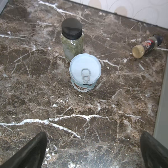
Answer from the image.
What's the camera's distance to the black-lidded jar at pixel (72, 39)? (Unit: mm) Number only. 202
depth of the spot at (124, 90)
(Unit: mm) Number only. 275
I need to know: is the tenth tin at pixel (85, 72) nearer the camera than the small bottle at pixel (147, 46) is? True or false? true
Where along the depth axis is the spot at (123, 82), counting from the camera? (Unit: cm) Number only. 28.3
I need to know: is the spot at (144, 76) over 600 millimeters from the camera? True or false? false
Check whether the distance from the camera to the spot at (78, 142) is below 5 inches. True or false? false
